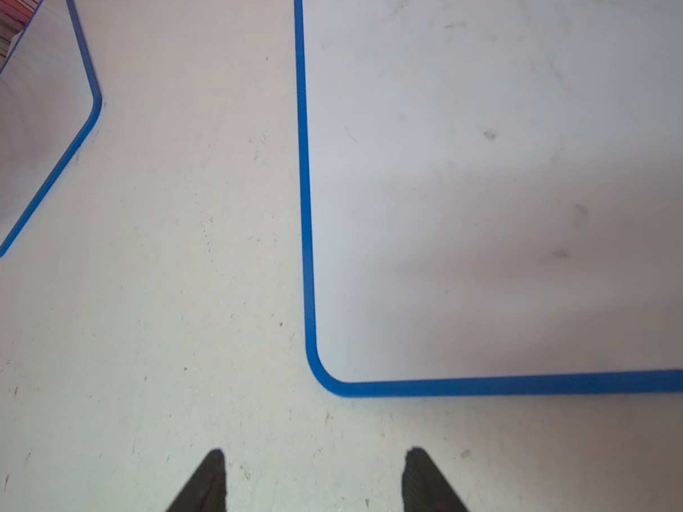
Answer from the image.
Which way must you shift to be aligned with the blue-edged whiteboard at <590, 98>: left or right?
right
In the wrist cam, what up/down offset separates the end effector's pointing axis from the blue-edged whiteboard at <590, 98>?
up by 7.3 cm
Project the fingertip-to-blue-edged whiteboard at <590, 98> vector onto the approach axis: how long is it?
roughly 8.9 cm
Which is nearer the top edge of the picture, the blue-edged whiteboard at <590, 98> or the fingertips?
the blue-edged whiteboard at <590, 98>
